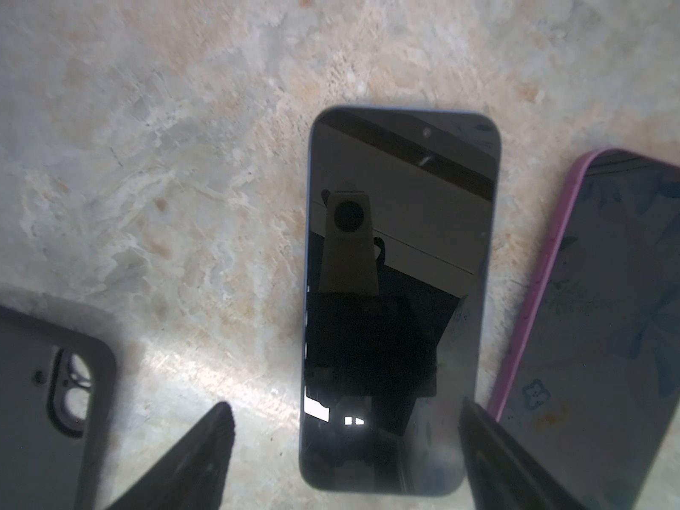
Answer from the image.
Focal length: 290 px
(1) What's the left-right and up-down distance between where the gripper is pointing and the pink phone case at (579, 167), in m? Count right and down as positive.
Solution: [+0.090, -0.067]
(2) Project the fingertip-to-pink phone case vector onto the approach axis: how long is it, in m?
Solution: 0.049
